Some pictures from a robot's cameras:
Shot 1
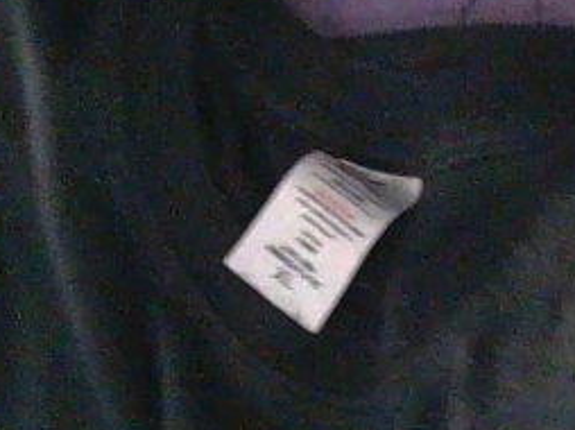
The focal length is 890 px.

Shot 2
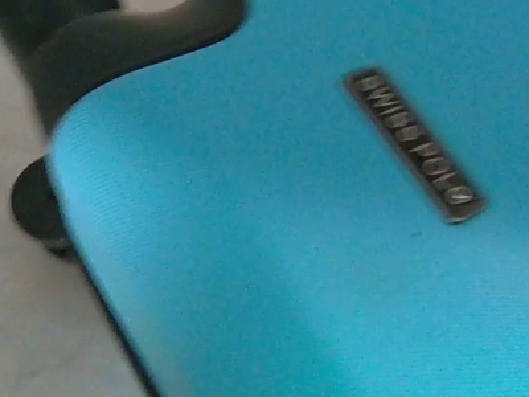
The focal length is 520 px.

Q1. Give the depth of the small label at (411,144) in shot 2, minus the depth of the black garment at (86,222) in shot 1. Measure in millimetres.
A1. -83

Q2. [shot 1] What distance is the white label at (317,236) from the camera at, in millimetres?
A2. 222

